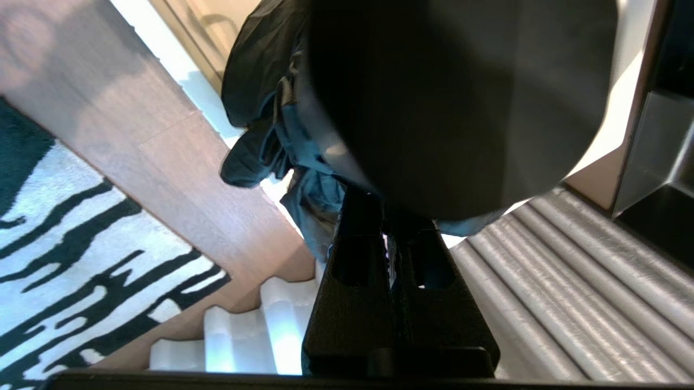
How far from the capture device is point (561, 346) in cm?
59.6

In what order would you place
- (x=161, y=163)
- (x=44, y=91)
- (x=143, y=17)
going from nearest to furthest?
(x=143, y=17) → (x=44, y=91) → (x=161, y=163)

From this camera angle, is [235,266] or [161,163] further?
[235,266]

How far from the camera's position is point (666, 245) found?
24.33 inches

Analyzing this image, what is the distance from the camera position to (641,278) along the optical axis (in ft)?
1.977

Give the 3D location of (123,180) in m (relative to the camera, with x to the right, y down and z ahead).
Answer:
(-0.443, -0.030, 0.679)

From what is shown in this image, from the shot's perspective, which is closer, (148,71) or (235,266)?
(148,71)

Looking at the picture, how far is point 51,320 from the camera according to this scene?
2.586 ft

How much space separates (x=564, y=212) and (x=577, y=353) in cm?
26.9

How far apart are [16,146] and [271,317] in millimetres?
649

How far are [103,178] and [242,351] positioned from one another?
55.7cm

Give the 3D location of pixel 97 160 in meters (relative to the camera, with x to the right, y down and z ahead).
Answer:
(-0.467, -0.067, 0.642)

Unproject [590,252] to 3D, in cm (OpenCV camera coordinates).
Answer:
(44.9, 10.5, 64.6)

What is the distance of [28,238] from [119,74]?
380mm

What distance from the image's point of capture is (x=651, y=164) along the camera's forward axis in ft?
2.038

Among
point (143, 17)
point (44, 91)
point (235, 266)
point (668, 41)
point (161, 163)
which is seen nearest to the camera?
point (143, 17)

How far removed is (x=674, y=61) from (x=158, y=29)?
59.4 cm

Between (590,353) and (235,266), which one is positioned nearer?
(590,353)

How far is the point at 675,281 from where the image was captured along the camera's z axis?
590 mm

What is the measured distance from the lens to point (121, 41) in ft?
1.809

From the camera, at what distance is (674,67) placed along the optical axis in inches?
17.94

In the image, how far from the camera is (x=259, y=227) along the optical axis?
87.2 centimetres

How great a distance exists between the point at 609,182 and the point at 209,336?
99.2 centimetres
